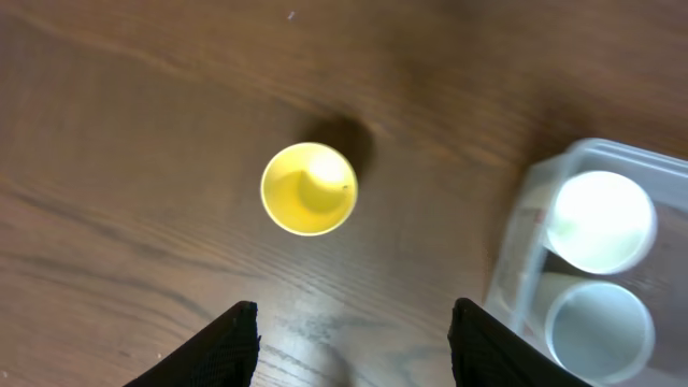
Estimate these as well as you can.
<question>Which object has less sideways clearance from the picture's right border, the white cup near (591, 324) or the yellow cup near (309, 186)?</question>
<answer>the white cup</answer>
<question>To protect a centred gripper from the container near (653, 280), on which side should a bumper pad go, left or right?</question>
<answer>right</answer>
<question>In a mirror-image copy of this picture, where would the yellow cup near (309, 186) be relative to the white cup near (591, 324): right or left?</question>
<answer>right</answer>
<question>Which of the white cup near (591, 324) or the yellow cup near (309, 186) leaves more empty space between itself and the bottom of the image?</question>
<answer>the yellow cup</answer>
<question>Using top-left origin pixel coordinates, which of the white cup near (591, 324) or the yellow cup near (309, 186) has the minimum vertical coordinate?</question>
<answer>the yellow cup</answer>
